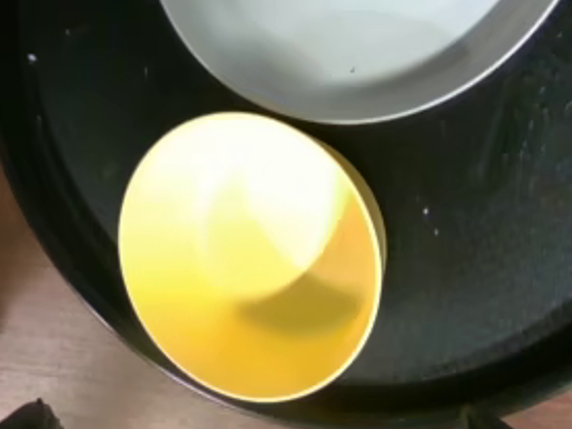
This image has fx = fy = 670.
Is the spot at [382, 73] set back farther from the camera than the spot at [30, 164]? No
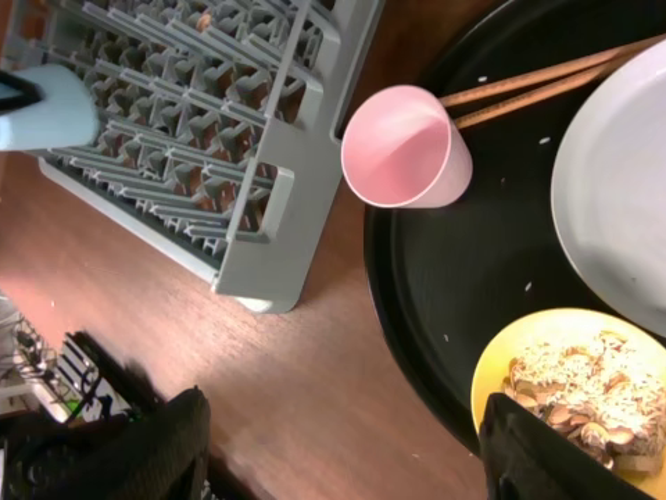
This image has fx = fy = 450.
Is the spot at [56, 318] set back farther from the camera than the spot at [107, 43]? Yes
